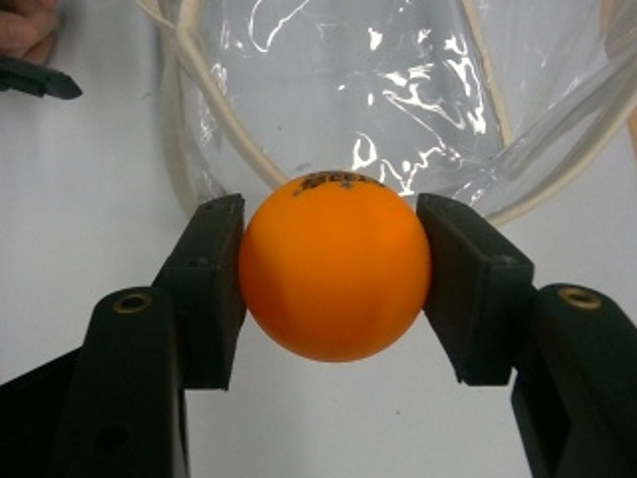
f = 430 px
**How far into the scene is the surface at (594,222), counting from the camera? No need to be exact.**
Roughly 32 cm.

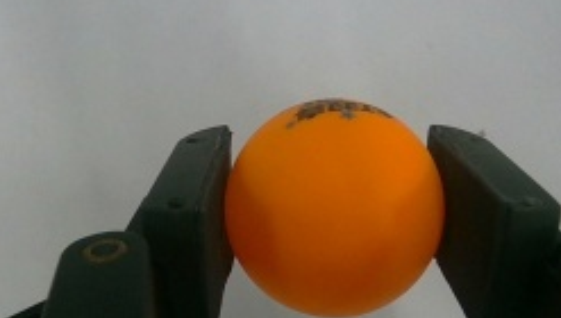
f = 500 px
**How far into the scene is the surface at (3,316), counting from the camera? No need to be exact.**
Roughly 18 cm.

